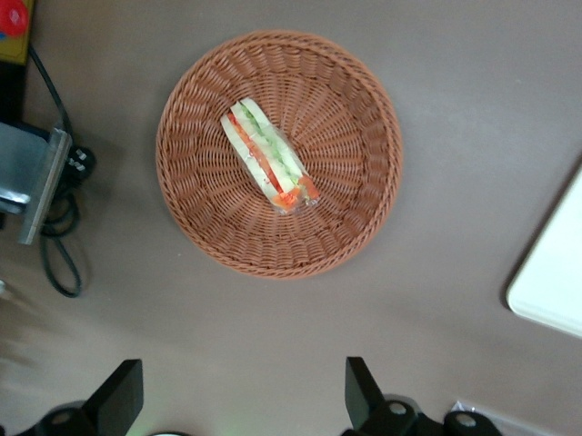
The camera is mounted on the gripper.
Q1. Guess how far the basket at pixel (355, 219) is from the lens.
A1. About 45.8 centimetres

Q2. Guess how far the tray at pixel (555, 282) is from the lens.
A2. About 50.6 centimetres

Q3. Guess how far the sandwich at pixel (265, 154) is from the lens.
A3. About 37.8 centimetres

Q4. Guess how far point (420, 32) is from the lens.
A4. About 42.7 centimetres

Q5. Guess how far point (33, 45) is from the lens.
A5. About 43.9 centimetres

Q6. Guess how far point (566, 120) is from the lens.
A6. About 45.0 centimetres

